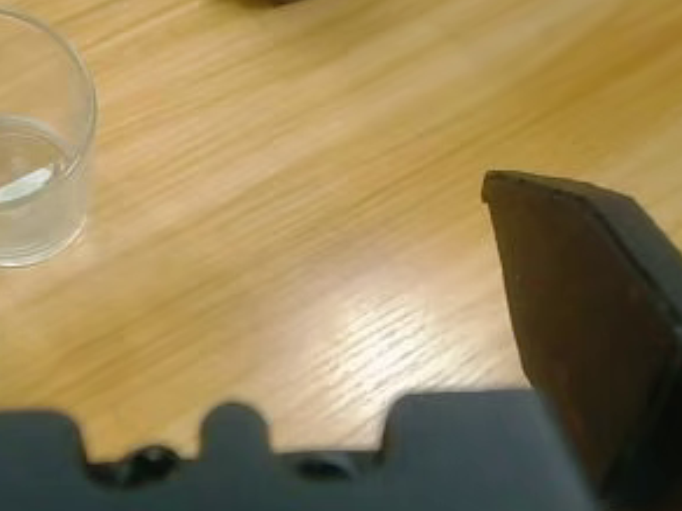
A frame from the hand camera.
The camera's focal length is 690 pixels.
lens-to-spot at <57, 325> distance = 10.6 inches
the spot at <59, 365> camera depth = 10.5 inches
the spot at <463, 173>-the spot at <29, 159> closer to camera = the spot at <29, 159>
